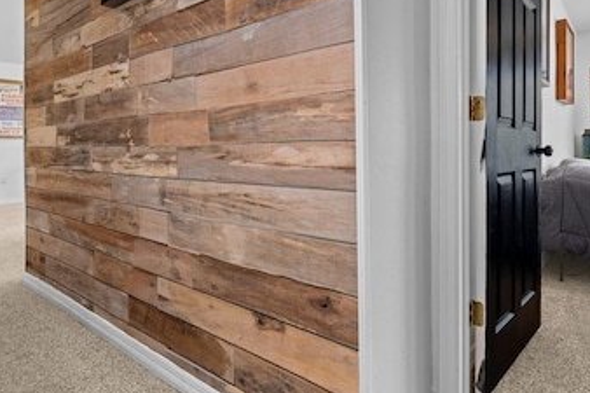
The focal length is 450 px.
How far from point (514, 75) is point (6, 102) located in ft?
25.8

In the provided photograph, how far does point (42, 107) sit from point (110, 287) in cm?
120

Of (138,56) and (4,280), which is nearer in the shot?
(138,56)

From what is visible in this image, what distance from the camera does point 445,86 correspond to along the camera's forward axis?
131 cm

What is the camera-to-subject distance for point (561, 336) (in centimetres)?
201

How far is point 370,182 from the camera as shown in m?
1.14

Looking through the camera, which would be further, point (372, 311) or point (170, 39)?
point (170, 39)

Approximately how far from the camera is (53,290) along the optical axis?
9.09 ft

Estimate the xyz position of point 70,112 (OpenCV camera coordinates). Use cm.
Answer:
(-111, -44, 244)

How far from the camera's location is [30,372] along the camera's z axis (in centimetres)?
201

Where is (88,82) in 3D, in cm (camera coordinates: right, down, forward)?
(-96, -55, 226)

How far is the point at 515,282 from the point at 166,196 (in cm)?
142

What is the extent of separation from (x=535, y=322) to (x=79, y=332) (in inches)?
83.9

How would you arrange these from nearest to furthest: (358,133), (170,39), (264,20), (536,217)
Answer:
(358,133), (264,20), (170,39), (536,217)

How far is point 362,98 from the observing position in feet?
3.57

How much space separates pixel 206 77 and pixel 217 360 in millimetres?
946

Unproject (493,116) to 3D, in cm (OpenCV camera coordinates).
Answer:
(69, -28, 145)

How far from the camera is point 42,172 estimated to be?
2775 millimetres

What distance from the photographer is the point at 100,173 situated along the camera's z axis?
222 cm

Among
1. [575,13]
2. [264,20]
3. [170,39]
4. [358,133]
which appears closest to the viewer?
[358,133]

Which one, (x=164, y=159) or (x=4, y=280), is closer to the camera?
(x=164, y=159)

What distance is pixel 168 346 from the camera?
6.09ft

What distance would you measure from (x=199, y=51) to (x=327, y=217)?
77 centimetres
